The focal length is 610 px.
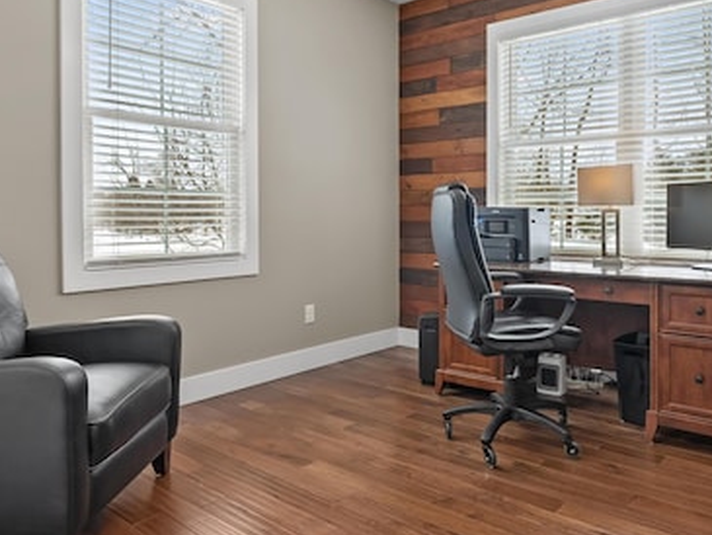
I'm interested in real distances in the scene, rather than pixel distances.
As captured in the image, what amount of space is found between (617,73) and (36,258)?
3293 mm

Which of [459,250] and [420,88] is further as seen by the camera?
[420,88]

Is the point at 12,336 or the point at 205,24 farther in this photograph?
the point at 205,24

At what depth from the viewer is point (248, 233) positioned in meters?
3.83

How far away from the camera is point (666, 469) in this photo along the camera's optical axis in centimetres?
238

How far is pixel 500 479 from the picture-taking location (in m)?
2.39

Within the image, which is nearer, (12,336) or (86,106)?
(12,336)

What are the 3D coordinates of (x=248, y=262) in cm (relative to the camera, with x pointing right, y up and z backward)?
(-63, 4, -384)

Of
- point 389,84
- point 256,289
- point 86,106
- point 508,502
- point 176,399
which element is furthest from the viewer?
point 389,84

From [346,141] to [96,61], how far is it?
1.72 m

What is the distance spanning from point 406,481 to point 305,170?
92.1 inches

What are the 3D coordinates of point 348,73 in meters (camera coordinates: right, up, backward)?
(-0.04, 1.41, -4.38)

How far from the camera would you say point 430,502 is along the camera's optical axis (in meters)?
2.25

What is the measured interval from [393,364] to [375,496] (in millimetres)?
1968

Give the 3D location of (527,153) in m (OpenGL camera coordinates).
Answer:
(1.18, 0.79, -4.00)

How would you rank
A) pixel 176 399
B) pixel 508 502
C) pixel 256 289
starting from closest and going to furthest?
pixel 508 502
pixel 176 399
pixel 256 289

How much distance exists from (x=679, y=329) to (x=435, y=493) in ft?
4.37

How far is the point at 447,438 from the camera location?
2.86 metres

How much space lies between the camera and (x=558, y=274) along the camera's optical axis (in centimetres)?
299

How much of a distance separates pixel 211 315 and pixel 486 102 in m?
2.30

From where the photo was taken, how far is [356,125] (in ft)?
14.6

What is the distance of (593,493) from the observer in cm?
223

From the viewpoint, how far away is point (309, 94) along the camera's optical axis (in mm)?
4135
